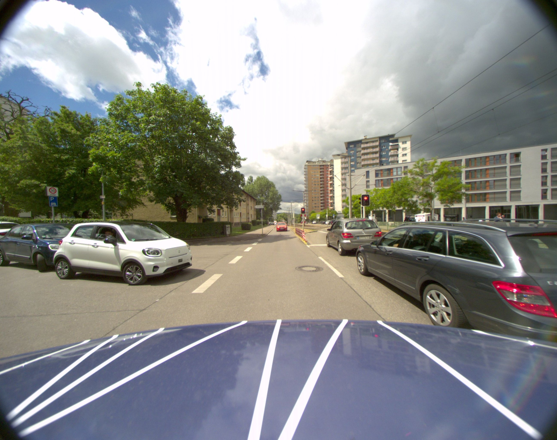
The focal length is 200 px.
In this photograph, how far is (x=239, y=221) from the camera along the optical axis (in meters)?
48.6

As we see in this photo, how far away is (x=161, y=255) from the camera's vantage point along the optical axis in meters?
4.92

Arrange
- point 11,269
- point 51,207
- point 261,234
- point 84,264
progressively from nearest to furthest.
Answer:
point 84,264 → point 11,269 → point 51,207 → point 261,234

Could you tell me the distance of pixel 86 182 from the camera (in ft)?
51.0

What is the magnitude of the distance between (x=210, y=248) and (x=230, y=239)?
4948 millimetres

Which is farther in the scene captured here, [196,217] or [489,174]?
[489,174]

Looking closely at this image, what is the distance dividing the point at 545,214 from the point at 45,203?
265ft

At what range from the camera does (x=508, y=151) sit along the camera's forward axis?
43.3m

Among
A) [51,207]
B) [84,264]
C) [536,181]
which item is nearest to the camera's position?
[84,264]

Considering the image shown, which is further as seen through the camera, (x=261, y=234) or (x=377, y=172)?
(x=377, y=172)

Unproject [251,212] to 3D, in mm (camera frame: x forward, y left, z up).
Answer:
(65310, 9524, 3353)

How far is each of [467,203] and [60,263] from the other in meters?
65.9

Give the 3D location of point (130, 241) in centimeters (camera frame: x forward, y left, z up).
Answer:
(603, 459, -61)

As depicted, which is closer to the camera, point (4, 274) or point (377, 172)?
point (4, 274)

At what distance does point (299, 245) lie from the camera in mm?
12708

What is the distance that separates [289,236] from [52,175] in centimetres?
1983

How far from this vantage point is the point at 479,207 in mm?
47609

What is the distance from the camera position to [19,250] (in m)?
6.40

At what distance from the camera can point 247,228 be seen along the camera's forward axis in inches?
1218

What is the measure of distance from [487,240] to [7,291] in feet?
31.6

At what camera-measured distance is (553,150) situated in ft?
132

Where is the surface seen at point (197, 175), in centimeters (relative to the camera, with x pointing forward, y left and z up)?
(1353, 567, 320)

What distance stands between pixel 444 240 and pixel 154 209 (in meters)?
28.4
